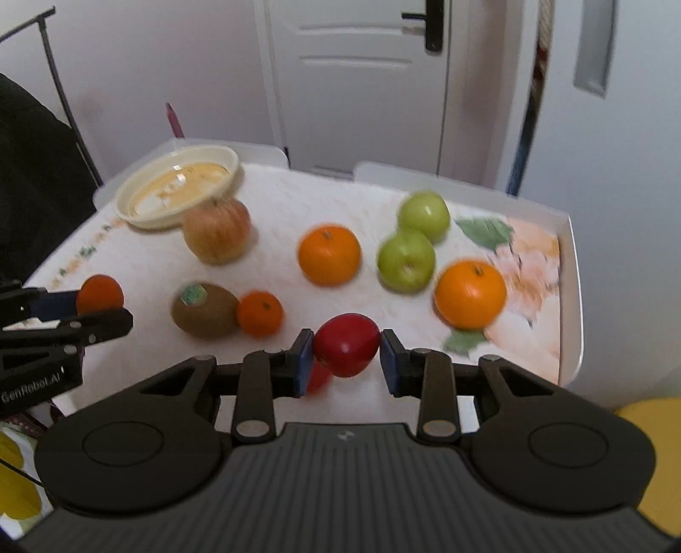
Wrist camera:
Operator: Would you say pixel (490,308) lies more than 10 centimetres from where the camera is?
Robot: Yep
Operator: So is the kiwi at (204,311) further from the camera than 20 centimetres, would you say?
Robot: Yep
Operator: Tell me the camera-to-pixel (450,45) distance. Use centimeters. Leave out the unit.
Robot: 87.6
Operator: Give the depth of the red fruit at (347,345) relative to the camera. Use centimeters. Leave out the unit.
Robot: 13.0
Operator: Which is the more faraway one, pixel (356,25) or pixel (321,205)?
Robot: pixel (356,25)
